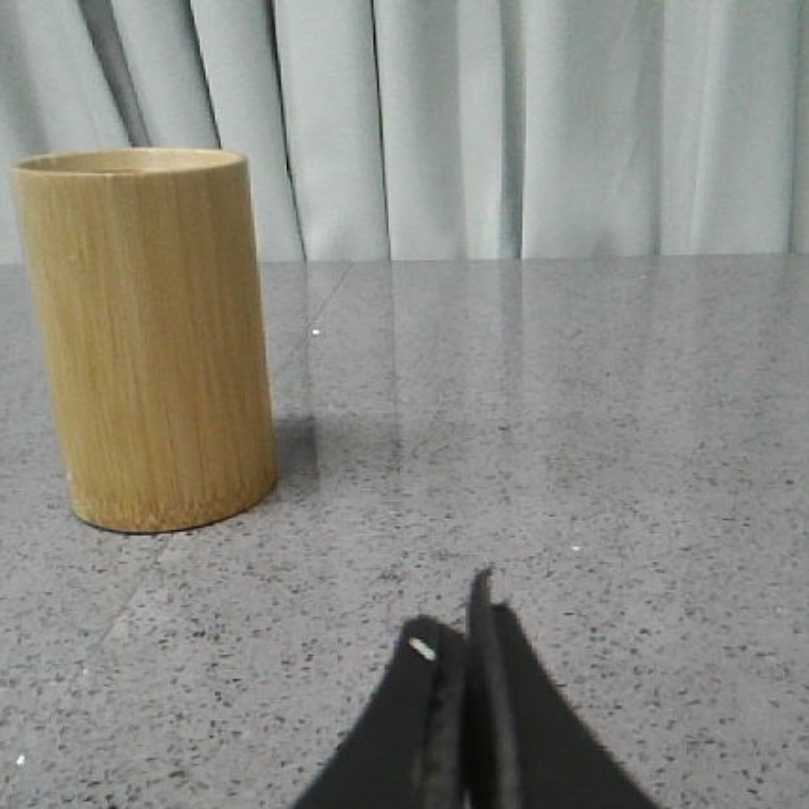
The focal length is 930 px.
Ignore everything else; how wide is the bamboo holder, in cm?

7.5 centimetres

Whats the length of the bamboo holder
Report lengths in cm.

15.1 centimetres

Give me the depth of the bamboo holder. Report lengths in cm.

30.5 centimetres

